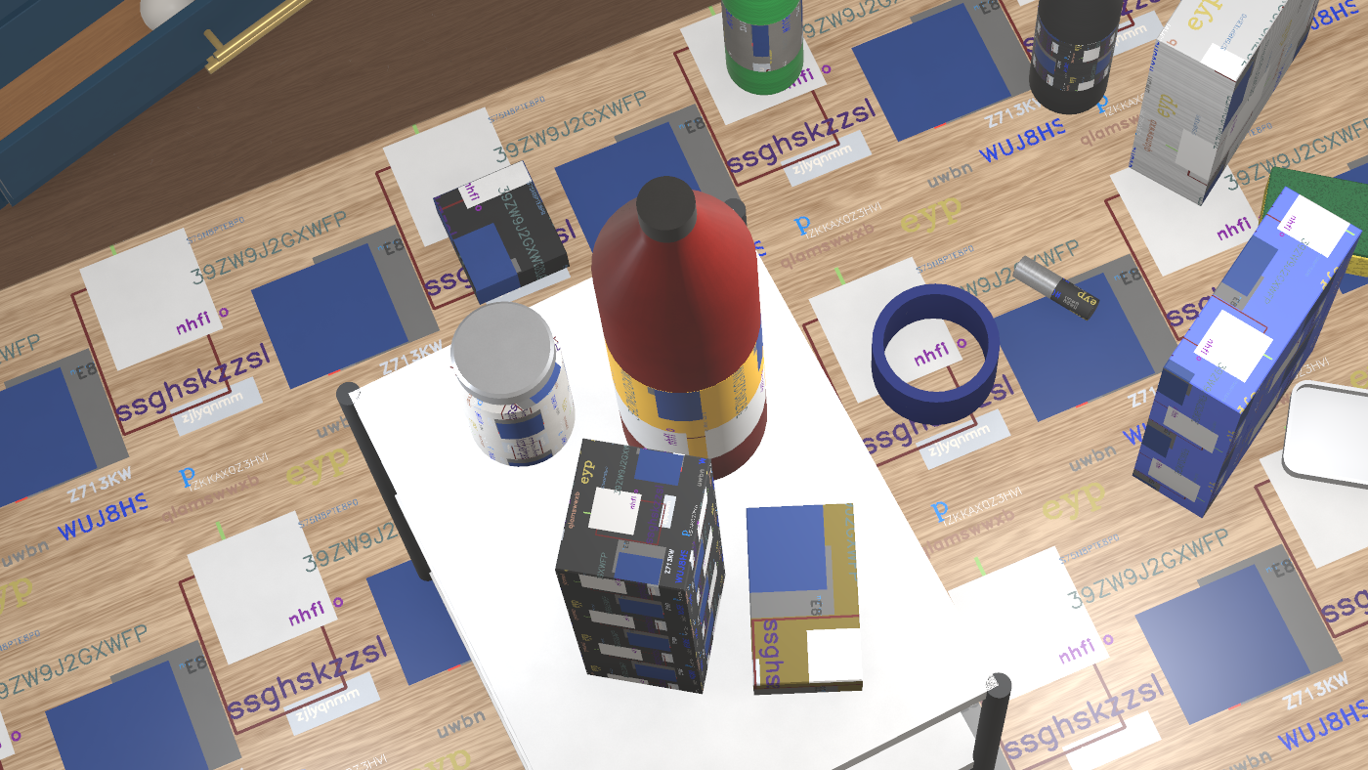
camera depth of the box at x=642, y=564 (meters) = 1.52
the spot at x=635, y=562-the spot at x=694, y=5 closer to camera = spot at x=635, y=562
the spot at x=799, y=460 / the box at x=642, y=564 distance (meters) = 0.26
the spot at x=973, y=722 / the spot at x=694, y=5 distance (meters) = 1.28
